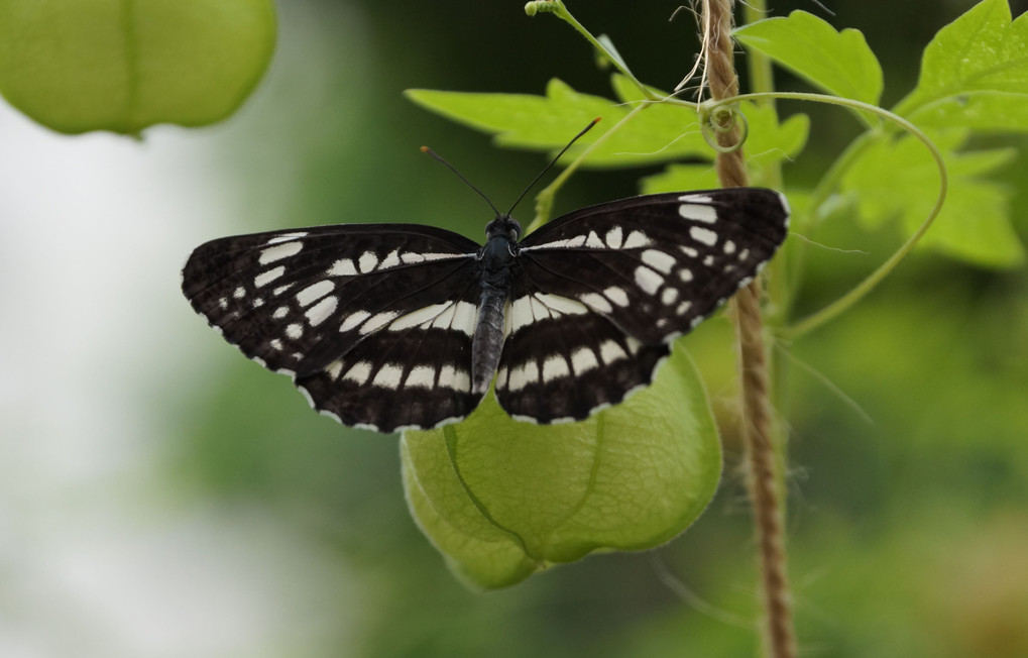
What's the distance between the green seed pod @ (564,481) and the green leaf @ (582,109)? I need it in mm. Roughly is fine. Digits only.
39
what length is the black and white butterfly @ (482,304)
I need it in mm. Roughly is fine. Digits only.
51
